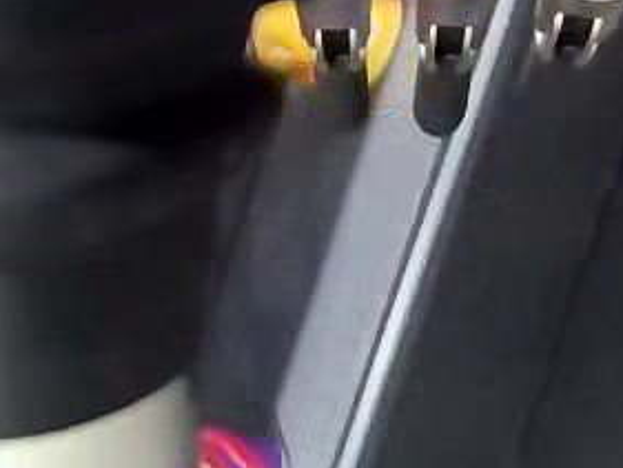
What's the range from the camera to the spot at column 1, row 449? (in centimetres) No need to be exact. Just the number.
7
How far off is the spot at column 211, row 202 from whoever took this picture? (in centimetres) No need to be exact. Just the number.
7
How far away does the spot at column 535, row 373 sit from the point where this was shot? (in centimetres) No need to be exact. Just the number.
69
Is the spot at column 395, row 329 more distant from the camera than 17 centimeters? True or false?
True
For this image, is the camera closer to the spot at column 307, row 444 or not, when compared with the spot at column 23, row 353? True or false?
False
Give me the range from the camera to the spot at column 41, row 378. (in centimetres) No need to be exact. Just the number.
7
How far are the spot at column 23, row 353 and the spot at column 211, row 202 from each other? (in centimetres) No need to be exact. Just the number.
2
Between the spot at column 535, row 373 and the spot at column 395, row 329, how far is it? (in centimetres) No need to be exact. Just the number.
39
